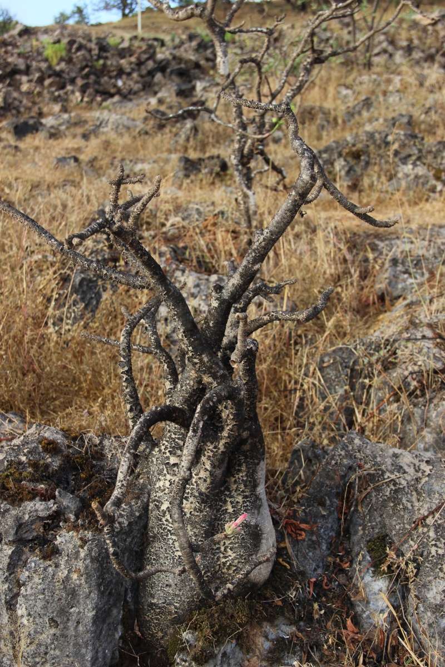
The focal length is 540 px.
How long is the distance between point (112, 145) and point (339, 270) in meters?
6.86

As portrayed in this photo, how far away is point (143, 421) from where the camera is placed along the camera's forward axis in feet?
5.09

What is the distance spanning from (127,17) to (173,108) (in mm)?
19963

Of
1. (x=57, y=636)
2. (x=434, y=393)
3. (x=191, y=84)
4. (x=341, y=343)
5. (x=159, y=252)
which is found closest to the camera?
(x=57, y=636)

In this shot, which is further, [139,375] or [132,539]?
[139,375]

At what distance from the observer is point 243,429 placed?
5.86 ft

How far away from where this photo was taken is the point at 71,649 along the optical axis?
163 centimetres

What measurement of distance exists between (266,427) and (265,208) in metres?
2.68

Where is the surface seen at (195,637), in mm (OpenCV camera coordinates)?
(-86, 968, 1721)

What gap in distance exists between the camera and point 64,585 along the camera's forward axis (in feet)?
5.51

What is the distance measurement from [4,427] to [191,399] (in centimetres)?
104

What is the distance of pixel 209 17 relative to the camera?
3820 millimetres

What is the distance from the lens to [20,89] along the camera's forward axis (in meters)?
14.8

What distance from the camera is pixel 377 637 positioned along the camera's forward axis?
5.96 ft

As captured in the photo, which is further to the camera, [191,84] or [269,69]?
[191,84]

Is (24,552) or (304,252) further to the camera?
(304,252)

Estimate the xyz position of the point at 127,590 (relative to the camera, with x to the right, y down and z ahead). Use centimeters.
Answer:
(-32, 87, 183)

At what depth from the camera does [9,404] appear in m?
2.88

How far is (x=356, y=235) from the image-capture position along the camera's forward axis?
4.93m

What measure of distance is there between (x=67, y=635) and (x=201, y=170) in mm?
6384

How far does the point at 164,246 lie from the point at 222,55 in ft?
5.04

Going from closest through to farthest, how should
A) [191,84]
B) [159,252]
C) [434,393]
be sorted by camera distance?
[434,393]
[159,252]
[191,84]

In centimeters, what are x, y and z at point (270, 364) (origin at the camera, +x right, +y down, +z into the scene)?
(31, 20, 350)
